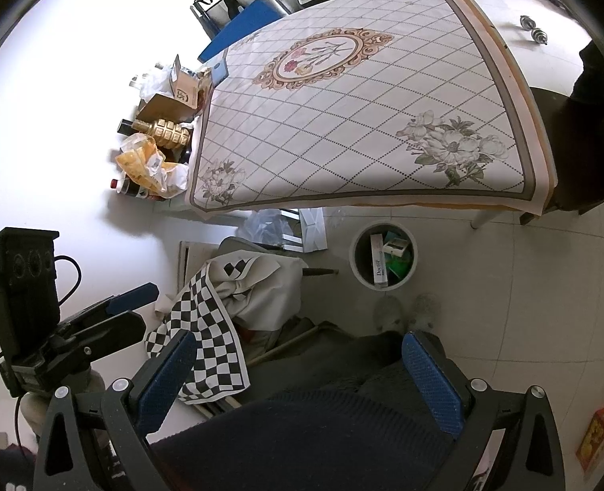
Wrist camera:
So which is further, the bin @ (383, 256) or the table @ (365, 114)?

The bin.

how far behind the surface at (309, 123), depth-wise, is the surface at (112, 163)?

20.0 centimeters.

The checkered cloth @ (209, 346) from the table @ (365, 114), distance?

79.2 centimeters.

Let me know whether the checkered cloth @ (209, 346) is farther from the camera than 30 centimeters.

Yes.

What is the distance between the camera and the surface at (427, 89)?

35.5 centimeters.

How far apart, point to point, are the bin @ (383, 256) and the surface at (112, 163)?

106.7 centimeters.

Straight-line distance, the surface at (254, 305) to the surface at (322, 277)?

48.5 centimeters.

